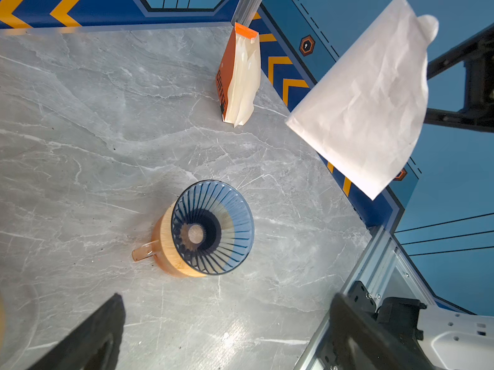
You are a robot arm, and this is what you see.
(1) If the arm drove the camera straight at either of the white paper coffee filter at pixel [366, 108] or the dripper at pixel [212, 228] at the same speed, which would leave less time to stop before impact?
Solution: the white paper coffee filter
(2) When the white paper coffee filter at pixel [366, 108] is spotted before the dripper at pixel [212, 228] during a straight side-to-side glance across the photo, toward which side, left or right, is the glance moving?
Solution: left
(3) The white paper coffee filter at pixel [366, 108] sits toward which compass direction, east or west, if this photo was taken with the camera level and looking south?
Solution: west
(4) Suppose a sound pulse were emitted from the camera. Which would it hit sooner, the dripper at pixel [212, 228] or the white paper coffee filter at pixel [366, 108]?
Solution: the white paper coffee filter
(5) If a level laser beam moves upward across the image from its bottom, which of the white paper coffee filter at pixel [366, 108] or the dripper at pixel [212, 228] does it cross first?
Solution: the dripper
